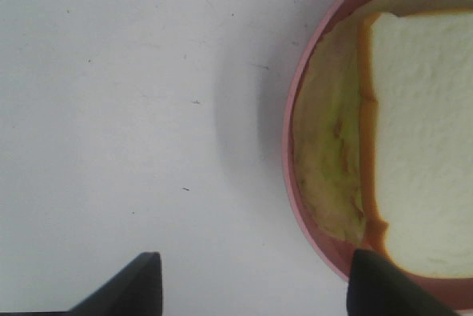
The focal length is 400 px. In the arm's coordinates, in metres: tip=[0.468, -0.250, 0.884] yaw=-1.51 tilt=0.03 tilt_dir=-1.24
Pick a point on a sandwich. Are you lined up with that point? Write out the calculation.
Sandwich: at (439, 136)
Where the gripper would land: (245, 153)
Error right in the picture ≈ 0.090 m
Error up in the picture ≈ 0.025 m
Picture right, in the arm's axes = (cos(yaw), sin(yaw)) = (cos(-1.51), sin(-1.51)) = (0.061, -0.998)
Picture up, in the arm's axes = (-sin(yaw), cos(yaw)) = (0.998, 0.061)
Move = error right * picture right + error up * picture up = 0.090 * (0.061, -0.998) + 0.025 * (0.998, 0.061) = (0.030, -0.088) m
New position = tip + move = (0.468, -0.250) + (0.030, -0.088) = (0.498, -0.338) m
Distance to move = sqrt(0.030^2 + (-0.088)^2) = 0.093 m
Lined up (within 0.02 m)? 0.093 >= 0.02, so no
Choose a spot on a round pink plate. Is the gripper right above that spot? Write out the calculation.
Round pink plate: at (289, 169)
Where the gripper would land: (245, 153)
Error right in the picture ≈ 0.023 m
Error up in the picture ≈ 0.000 m
Picture right, in the arm's axes = (cos(yaw), sin(yaw)) = (cos(-1.51), sin(-1.51)) = (0.061, -0.998)
Picture up, in the arm's axes = (-sin(yaw), cos(yaw)) = (0.998, 0.061)
Move = error right * picture right + error up * picture up = 0.023 * (0.061, -0.998) + 0.000 * (0.998, 0.061) = (0.001, -0.023) m
New position = tip + move = (0.468, -0.250) + (0.001, -0.023) = (0.469, -0.273) m
Distance to move = sqrt(0.001^2 + (-0.023)^2) = 0.023 m
Lined up (within 0.02 m)? 0.023 >= 0.02, so no
